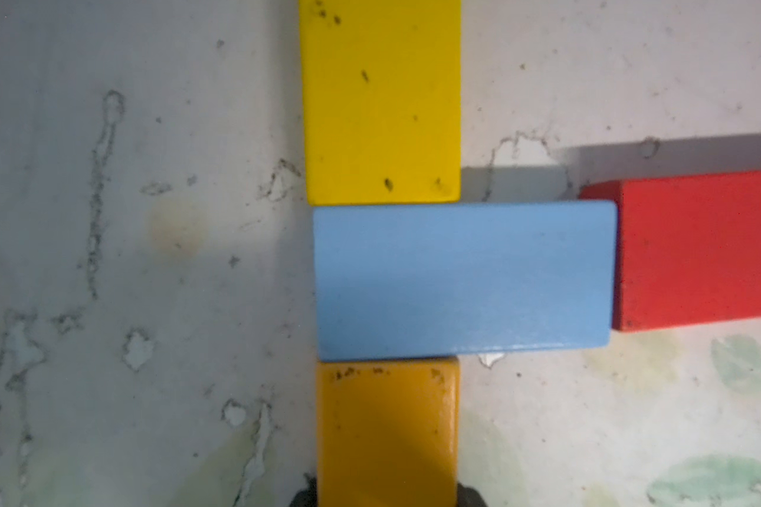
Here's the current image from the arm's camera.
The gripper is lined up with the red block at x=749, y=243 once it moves seven centimetres to the right and five centimetres up.
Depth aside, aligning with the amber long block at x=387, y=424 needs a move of zero centimetres to the left and three centimetres up.
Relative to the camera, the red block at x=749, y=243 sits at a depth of eight centimetres.
